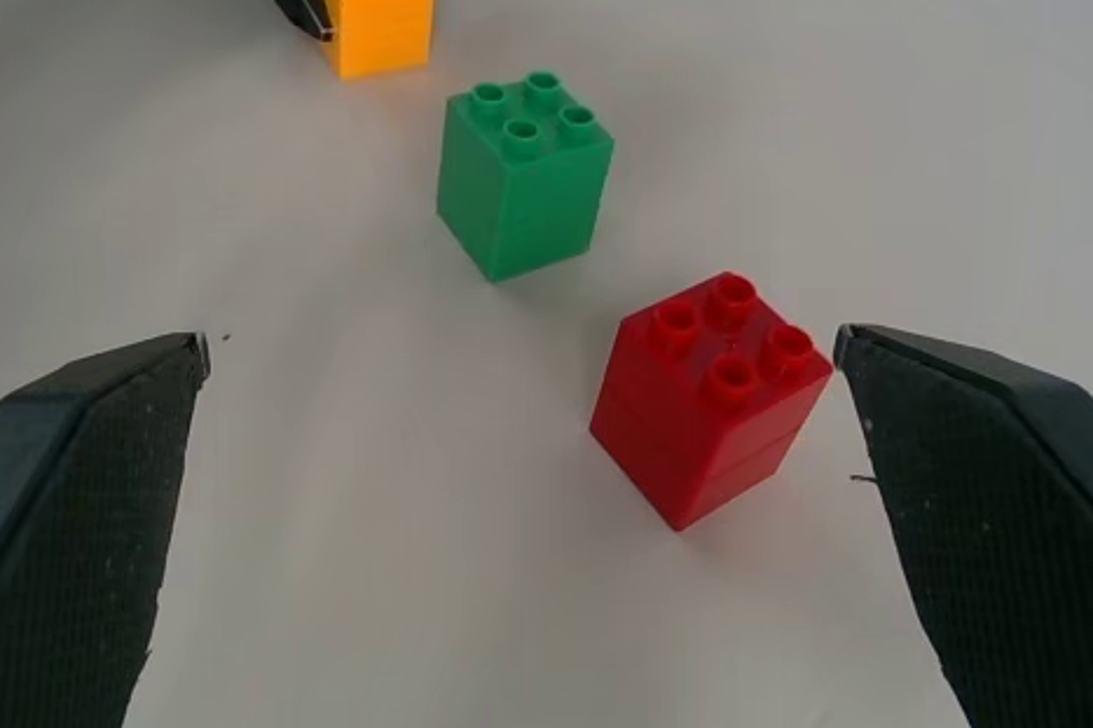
width check, the red cube vs 7 centimetres: is it wider
Answer yes or no.
No
How far back from the lens is the red cube?
The red cube sits about 17.5 centimetres away.
